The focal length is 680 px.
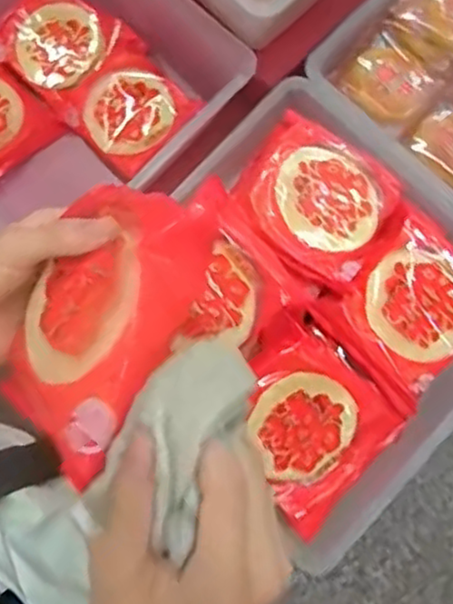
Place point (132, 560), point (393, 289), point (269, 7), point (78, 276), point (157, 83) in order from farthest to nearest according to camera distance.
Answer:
point (157, 83) > point (393, 289) > point (269, 7) > point (78, 276) > point (132, 560)

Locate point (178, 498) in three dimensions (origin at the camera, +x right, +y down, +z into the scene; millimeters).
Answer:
(-20, 76, 285)

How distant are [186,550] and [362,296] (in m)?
0.345

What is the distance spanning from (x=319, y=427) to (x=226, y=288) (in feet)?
0.466

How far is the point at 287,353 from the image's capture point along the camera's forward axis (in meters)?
0.553

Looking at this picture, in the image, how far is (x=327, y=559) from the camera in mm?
568

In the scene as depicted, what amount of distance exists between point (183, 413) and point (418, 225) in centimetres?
37.8

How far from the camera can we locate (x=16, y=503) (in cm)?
43.0

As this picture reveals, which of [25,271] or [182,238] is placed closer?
[182,238]

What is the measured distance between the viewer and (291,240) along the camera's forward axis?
55.6cm

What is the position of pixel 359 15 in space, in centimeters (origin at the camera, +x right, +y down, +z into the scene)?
(12.3, -26.1, 59.3)

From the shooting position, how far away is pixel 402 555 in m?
1.435

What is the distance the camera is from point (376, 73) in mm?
610

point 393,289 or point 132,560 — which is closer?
point 132,560

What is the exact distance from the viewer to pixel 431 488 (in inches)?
57.39

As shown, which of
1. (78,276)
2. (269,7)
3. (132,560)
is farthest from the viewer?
(269,7)

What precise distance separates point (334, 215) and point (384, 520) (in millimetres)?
1013

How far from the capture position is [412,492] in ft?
4.678

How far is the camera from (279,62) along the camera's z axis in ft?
2.238

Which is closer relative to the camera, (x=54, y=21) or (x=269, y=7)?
(x=269, y=7)

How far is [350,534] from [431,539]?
95.7 centimetres

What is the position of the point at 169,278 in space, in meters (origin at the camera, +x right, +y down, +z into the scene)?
(-0.026, -0.012, 0.311)

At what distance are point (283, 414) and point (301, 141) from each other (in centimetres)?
22.8
